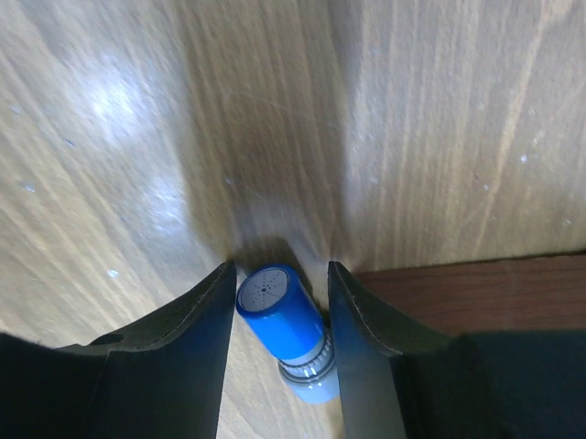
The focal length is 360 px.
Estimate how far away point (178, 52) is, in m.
0.102
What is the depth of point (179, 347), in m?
0.078
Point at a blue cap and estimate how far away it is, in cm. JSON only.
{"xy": [273, 302], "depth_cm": 13.8}
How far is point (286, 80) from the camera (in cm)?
11.0
